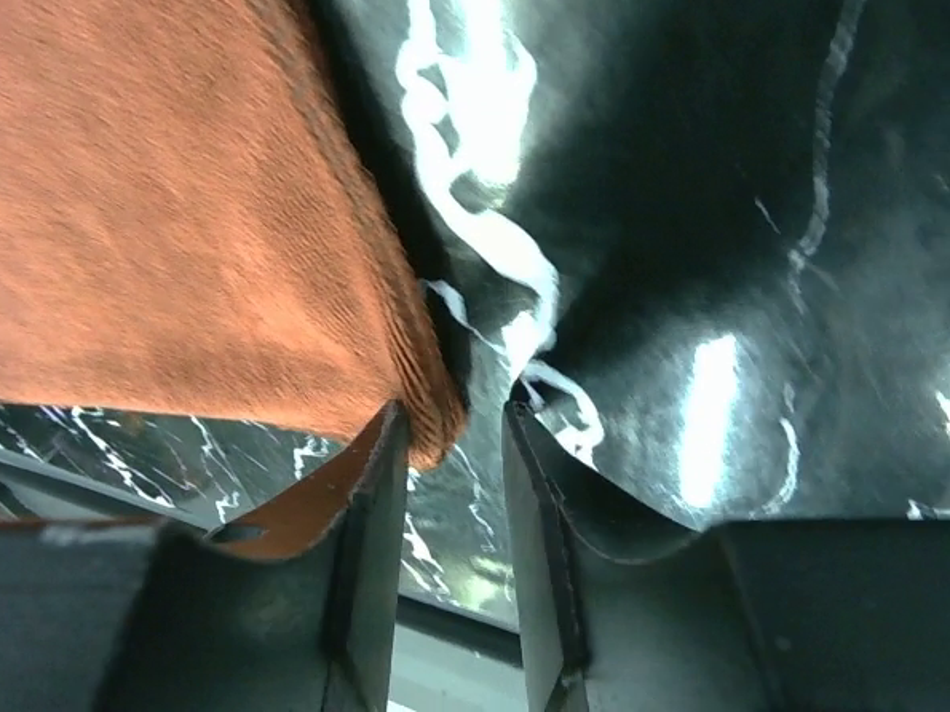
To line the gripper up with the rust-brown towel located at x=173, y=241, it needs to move 2.7 inches to the left.
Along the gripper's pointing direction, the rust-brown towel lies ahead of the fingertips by 1.3 inches.
